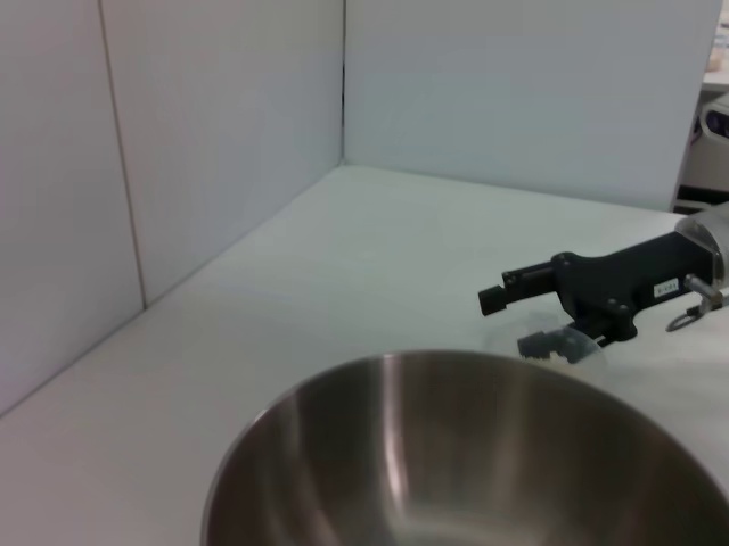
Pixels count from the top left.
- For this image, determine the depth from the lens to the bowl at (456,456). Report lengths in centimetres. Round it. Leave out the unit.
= 41
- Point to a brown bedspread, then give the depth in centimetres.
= Brown bedspread not found.
